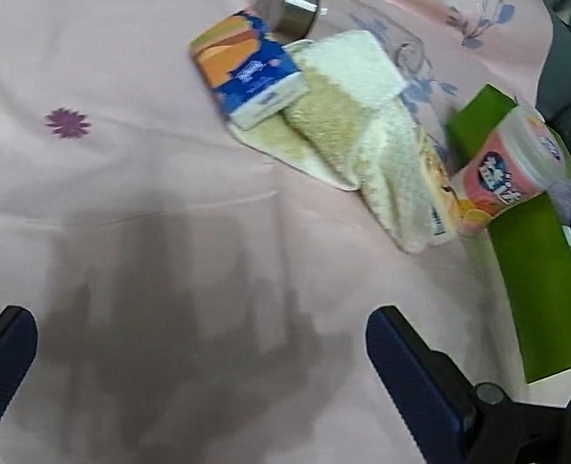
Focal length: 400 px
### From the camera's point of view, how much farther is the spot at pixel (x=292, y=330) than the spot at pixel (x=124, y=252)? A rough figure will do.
Subtracting the depth of the spot at pixel (x=124, y=252) from that of the spot at pixel (x=292, y=330) gives 3 centimeters.

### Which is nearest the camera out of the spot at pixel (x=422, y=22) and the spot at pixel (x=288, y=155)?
Between the spot at pixel (x=422, y=22) and the spot at pixel (x=288, y=155), the lens is nearest to the spot at pixel (x=288, y=155).

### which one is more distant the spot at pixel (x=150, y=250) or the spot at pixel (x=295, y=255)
Given the spot at pixel (x=150, y=250) and the spot at pixel (x=295, y=255), the farther one from the lens is the spot at pixel (x=295, y=255).

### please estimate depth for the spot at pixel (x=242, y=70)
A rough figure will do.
The estimated depth of the spot at pixel (x=242, y=70) from the camera is 22 centimeters.

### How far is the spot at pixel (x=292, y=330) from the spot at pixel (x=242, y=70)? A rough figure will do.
Straight-line distance, the spot at pixel (x=292, y=330) to the spot at pixel (x=242, y=70): 15 centimeters.

